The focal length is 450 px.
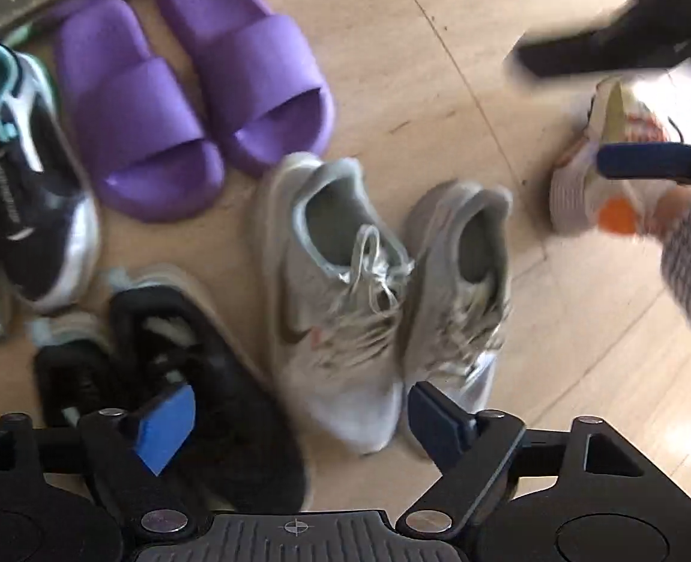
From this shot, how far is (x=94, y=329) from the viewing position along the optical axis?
0.29 meters

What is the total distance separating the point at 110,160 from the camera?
298 millimetres

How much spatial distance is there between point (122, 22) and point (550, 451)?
0.43 metres

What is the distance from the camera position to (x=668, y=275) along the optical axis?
1.041ft

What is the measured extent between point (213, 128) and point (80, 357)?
7.88 inches

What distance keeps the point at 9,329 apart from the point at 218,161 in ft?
0.78

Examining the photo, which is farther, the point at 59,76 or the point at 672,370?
the point at 672,370

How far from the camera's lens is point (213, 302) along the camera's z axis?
1.181 feet

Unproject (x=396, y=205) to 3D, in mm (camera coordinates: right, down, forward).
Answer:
(46, -67, 400)

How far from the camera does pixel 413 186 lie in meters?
0.41

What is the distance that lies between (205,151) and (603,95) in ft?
1.36

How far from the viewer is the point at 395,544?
5.6 cm

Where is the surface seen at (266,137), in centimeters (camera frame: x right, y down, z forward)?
(-6.1, -11.5, 34.4)

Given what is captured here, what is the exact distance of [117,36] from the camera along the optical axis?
1.045 ft

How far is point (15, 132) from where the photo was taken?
0.827ft

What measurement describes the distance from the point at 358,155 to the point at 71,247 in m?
0.25

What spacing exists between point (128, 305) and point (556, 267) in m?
0.41

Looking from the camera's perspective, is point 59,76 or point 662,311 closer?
point 59,76

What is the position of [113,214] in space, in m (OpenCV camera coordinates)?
(-0.192, -0.057, 0.338)

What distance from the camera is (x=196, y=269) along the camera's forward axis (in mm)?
357

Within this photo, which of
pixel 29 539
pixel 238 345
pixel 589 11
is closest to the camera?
pixel 29 539

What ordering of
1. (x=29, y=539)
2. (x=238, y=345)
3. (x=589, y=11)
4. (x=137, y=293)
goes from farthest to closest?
(x=589, y=11) → (x=238, y=345) → (x=137, y=293) → (x=29, y=539)

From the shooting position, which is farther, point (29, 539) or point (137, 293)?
point (137, 293)
